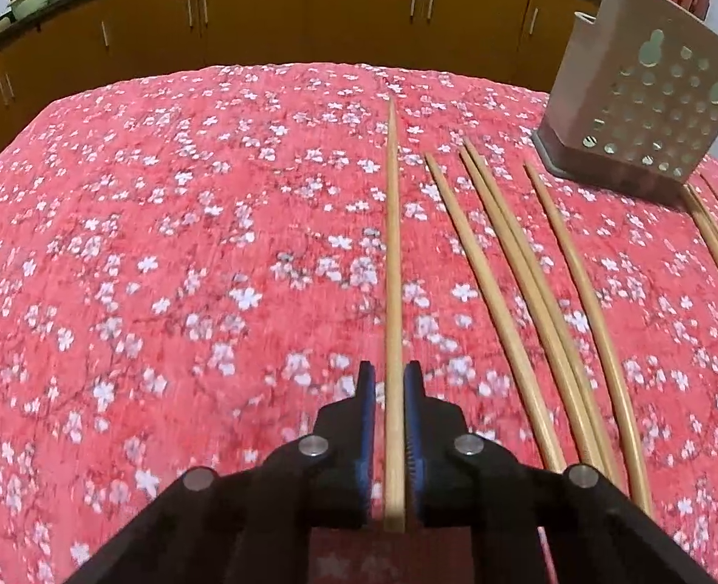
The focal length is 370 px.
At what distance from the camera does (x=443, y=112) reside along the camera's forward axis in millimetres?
246

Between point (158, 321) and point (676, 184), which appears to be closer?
point (158, 321)

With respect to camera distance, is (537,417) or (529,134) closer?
(537,417)

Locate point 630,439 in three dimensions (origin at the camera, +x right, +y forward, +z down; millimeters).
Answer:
(104, 109, 59)

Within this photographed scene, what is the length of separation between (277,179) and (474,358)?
0.441 ft

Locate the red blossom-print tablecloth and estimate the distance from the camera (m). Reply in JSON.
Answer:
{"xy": [147, 263], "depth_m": 0.154}

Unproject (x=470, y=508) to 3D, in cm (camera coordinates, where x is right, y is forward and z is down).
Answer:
(2.2, 6.5, 4.4)

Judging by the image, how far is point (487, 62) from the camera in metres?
1.11

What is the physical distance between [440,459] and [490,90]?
313 millimetres

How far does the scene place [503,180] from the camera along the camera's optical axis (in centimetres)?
20.2

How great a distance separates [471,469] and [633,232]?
19.9 cm

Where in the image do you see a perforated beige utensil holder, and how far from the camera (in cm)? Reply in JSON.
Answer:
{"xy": [649, 128], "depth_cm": 16.7}

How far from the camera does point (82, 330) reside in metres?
0.13

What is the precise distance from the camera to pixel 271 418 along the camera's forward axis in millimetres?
119

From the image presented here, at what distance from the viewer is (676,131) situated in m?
0.16

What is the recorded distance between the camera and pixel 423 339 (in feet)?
0.46

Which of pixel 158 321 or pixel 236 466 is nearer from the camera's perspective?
pixel 236 466

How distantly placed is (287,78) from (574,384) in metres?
0.29

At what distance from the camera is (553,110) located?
204 mm
